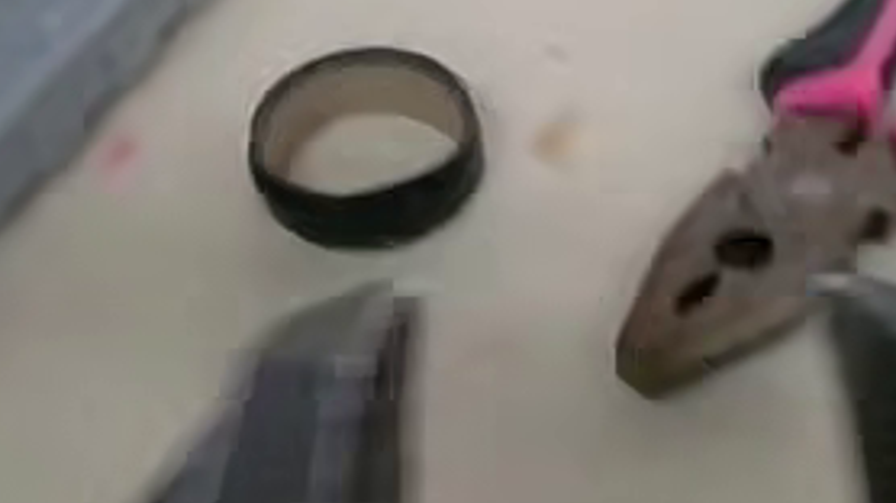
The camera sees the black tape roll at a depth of 24.4 centimetres.
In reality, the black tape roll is 4.2 centimetres wide.
